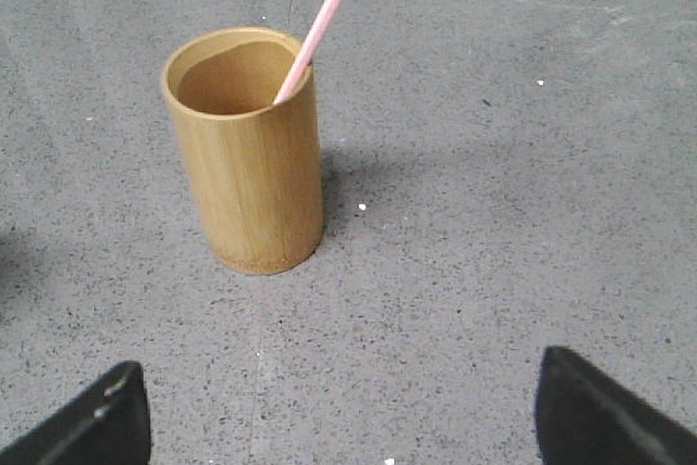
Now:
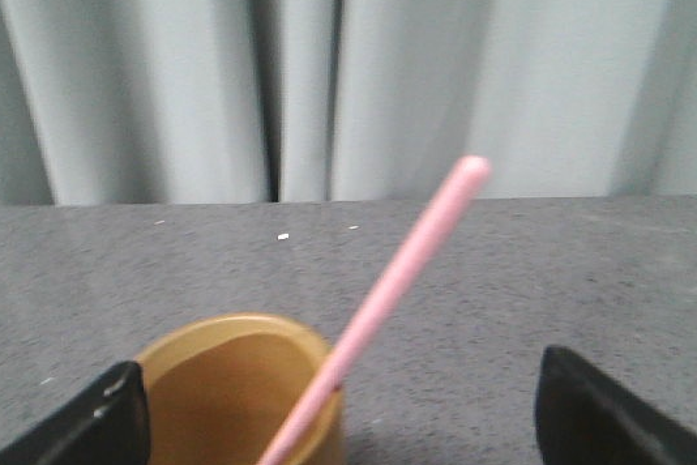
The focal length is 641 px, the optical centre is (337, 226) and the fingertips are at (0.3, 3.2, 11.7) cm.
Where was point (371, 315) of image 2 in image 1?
[331, 6]
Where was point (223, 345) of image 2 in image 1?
[232, 50]
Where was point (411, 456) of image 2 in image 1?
[366, 159]
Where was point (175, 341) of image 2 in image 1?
[194, 46]
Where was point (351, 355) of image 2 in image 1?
[319, 35]
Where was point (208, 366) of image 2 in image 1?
[223, 65]
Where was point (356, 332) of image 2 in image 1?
[322, 20]
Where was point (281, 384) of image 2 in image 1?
[274, 83]
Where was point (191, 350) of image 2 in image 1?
[209, 52]
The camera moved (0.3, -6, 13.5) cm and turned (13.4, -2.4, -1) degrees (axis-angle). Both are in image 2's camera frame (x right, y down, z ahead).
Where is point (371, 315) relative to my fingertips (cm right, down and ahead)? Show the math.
Match in image 1: (331, 6)
Lens distortion: small
Without the rotation = (331, 6) rotated by (-13.4, 2.4, 1) degrees = (360, 164)
Shift in y = 164 - 315 = -151 px
Pixels from centre = 164 - 226 = -62 px
Depth = (focal length * move down - pixels from centre * move ahead) / shift = (641 * (-6) - (-62) * 13.5) / (-151) = (-3846 - (-837)) / (-151) = -3009 / (-151) = 19.9 cm
Right of the camera = (x - centre x) * depth / focal length = (371 - 337) * 19.9 / 641 = 1.1 cm
Down from the camera = (y - centre y) * depth / focal length = (315 - 226) * 19.9 / 641 = 2.8 cm
From the fingertips = (right, down, depth) - fingertips = (1.1, 2.8, 19.9) - (0.3, 3.2, 11.7) = (0.8, -0.4, 8.2) cm
If I closed now, would that point be between the fingertips? no
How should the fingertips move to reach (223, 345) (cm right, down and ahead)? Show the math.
Match in image 1: (232, 50)
Lens distortion: small
Without the rotation = (232, 50) rotated by (-13.4, 2.4, 1) degrees = (264, 203)
Shift in y = 203 - 345 = -142 px
Pixels from centre = 203 - 226 = -23 px
Depth = (focal length * move down - pixels from centre * move ahead) / shift = (641 * (-6) - (-23) * 13.5) / (-142) = (-3846 - (-310.5)) / (-142) = -3535.5 / (-142) = 24.9 cm
Right of the camera = (x - centre x) * depth / focal length = (223 - 337) * 24.9 / 641 = -4.4 cm
Down from the camera = (y - centre y) * depth / focal length = (345 - 226) * 24.9 / 641 = 4.6 cm
From the fingertips = (right, down, depth) - fingertips = (-4.4, 4.6, 24.9) - (0.3, 3.2, 11.7) = (-4.7, 1.4, 13.2) cm
If I closed now, would that point be between the fingertips? no
